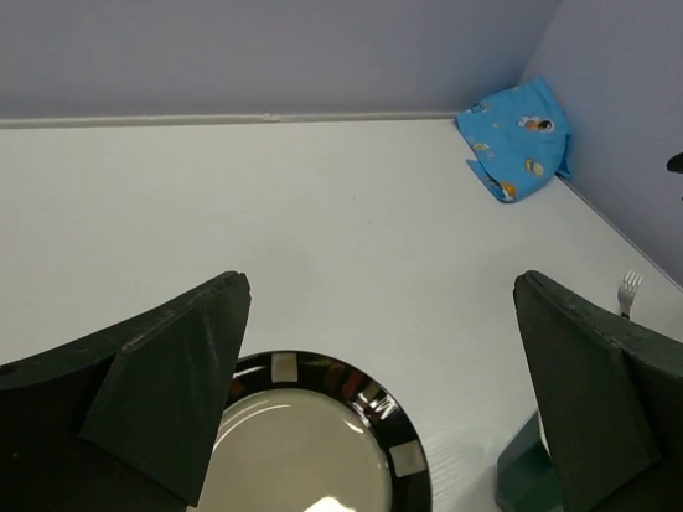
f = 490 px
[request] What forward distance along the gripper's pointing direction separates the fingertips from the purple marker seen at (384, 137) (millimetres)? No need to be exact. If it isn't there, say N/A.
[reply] N/A
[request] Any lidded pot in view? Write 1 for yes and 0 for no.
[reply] 0
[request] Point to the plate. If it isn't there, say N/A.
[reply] (315, 451)
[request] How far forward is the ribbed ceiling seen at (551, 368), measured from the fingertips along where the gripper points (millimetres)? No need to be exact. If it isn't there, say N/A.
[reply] N/A
